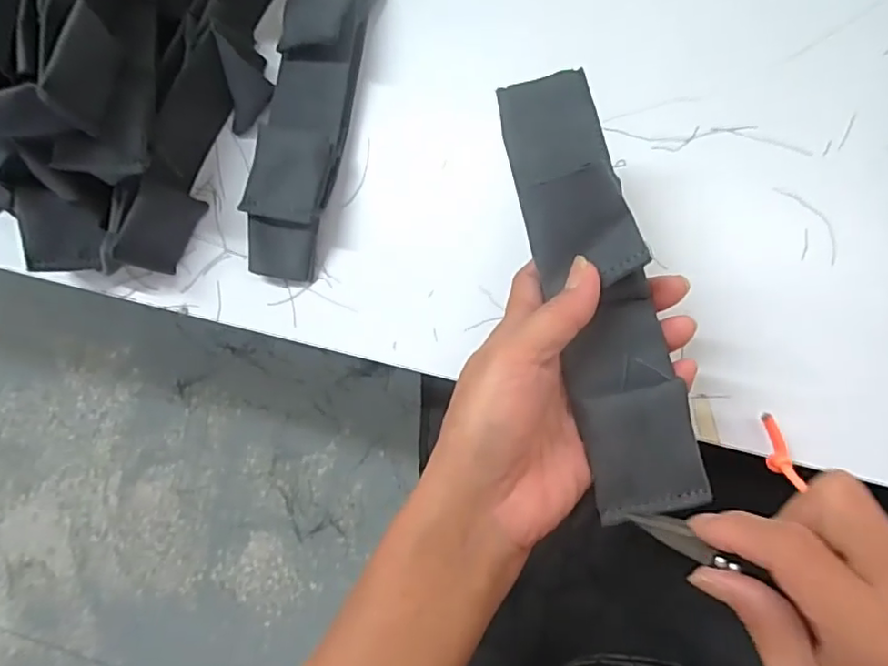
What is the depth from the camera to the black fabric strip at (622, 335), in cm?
25.0
